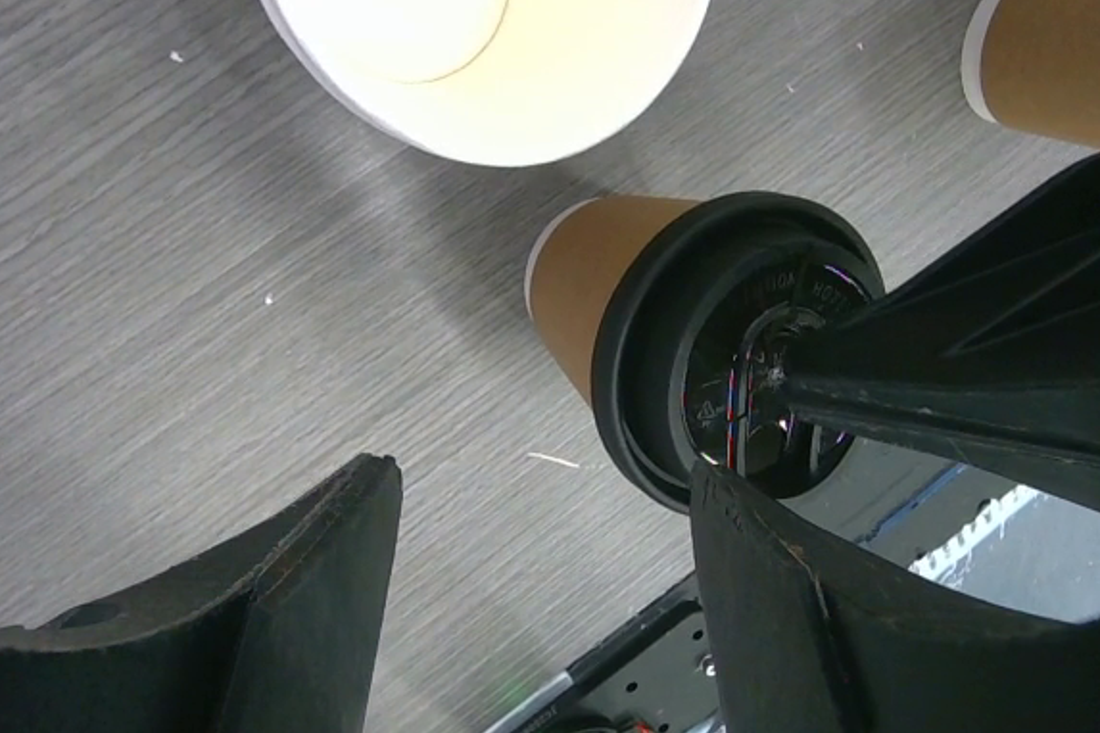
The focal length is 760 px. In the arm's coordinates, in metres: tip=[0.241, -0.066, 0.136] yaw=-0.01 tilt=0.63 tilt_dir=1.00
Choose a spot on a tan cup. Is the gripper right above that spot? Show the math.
Tan cup: at (1066, 48)
Spot straight below the gripper: (411, 312)
Gap right in the image ~ 0.219 m
Gap up in the image ~ 0.088 m
Image right, in the arm's axes = (cos(yaw), sin(yaw)) = (cos(-0.01), sin(-0.01)) = (1.000, -0.010)
Image up, in the arm's axes = (-sin(yaw), cos(yaw)) = (0.010, 1.000)
Move = gap right * image right + gap up * image up = 0.219 * (1.000, -0.010) + 0.088 * (0.010, 1.000) = (0.220, 0.086) m
Target = tip + move = (0.241, -0.066) + (0.220, 0.086) = (0.461, 0.020) m
Distance to move = sqrt(0.220**2 + 0.086**2) = 0.236 m
Lined up (within 0.02 m)? 0.236 >= 0.02, so no
